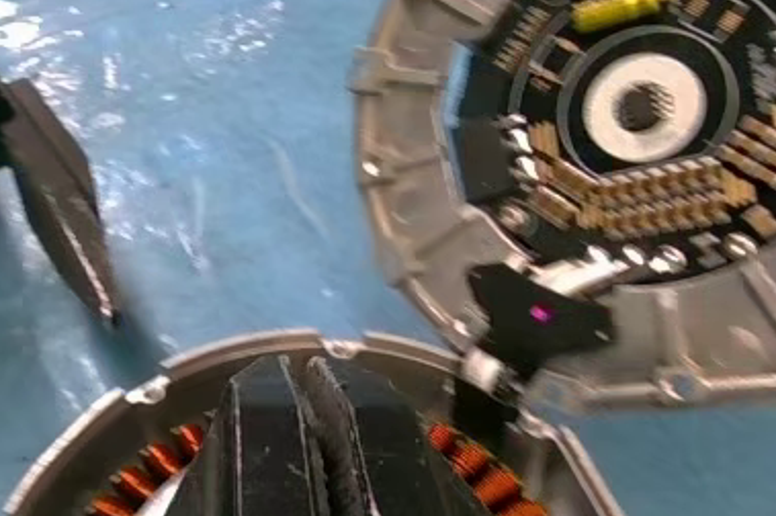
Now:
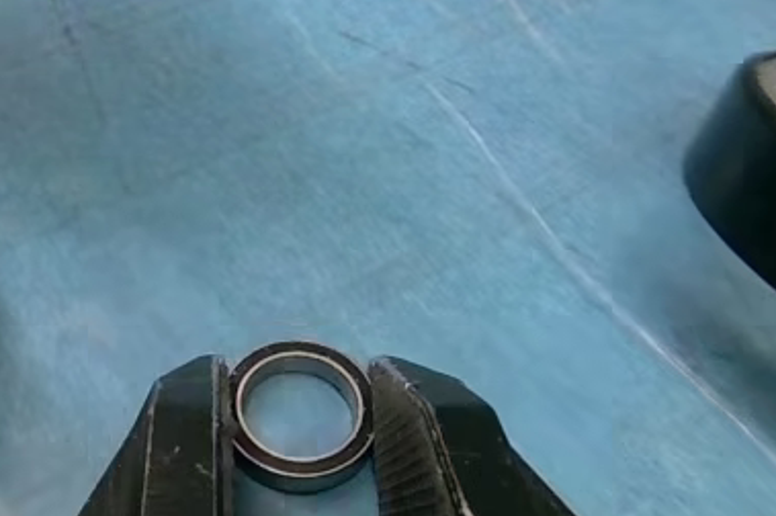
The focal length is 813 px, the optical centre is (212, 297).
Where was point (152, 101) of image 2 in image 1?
[751, 460]
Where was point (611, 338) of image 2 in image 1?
out of view
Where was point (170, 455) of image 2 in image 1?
on the gripper
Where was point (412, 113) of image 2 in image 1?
out of view
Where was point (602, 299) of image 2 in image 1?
out of view
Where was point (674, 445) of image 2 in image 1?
out of view
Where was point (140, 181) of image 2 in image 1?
out of view
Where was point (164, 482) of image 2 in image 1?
on the gripper
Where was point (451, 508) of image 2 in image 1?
on the gripper
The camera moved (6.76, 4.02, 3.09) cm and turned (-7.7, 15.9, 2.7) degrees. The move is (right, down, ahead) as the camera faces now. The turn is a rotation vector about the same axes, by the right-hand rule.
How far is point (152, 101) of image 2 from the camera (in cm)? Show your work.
Match in image 1: (751, 460)
Lens distortion: small
Corrected for the turn = (751, 460) rotated by (7.7, -15.9, -2.7) degrees = (469, 318)
Disparity in x = 469 - 152 = 317 px
Pixels from centre = 469 - 212 = 257 px
Depth = (focal length × move right - pixels from centre × move ahead) / disparity = (813 × 6.76 - 257 × 3.09) / 317 = (5495.88 - 794.13) / 317 = 4701.75 / 317 = 14.8 cm
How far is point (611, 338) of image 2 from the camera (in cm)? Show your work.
Match in image 1: out of view, so can't triangulate
Estimated depth ≈ 11.6 cm
